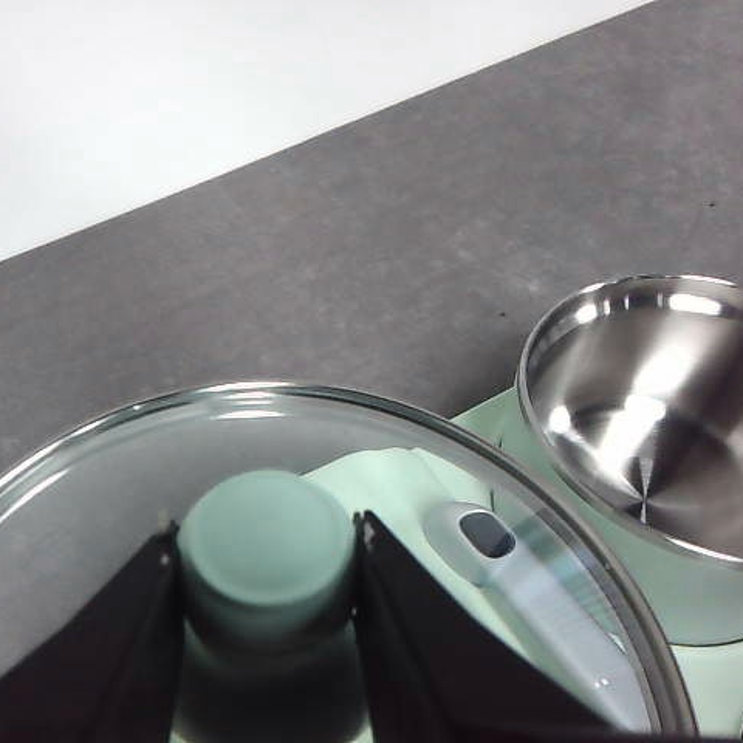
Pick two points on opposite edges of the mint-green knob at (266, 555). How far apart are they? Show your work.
Real size ≈ 2.9 cm
Opposite edges: (266, 471), (266, 650)
Size in pixels = 650 - 471 = 179 px
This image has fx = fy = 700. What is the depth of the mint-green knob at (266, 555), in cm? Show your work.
Distance from the camera = focal length · real size / size in pixels = 700 · 2.9 / 179 = 11.3 cm
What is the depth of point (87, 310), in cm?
57.6
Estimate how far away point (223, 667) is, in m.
0.110
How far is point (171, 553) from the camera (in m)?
0.105
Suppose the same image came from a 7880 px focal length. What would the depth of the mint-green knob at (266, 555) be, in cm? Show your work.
Distance from the camera = focal length · real size / size in pixels = 7880 · 2.9 / 179 = 127.7 cm
